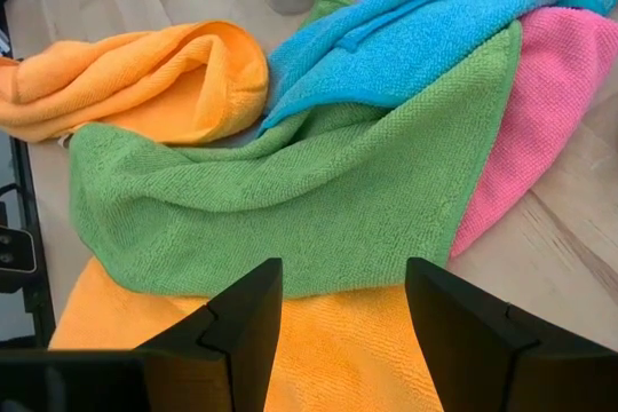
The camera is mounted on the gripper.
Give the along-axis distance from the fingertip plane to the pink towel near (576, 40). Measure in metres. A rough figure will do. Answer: 0.11 metres.
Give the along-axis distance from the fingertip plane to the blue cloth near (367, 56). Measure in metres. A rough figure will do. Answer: 0.13 metres.
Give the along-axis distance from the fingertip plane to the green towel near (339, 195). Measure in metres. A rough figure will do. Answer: 0.11 metres.
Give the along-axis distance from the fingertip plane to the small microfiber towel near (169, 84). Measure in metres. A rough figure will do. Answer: 0.22 metres.
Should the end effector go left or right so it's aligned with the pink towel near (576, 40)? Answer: Right.
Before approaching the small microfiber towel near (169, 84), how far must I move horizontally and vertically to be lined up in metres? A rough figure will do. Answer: Left: 0.13 metres, up: 0.04 metres.
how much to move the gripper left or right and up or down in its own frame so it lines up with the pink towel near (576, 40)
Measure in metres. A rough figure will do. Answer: Right: 0.12 metres, up: 0.07 metres.
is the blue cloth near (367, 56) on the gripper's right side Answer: Yes.
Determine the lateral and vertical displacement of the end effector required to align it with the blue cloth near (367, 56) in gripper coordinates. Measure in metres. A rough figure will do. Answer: Right: 0.02 metres, up: 0.06 metres.
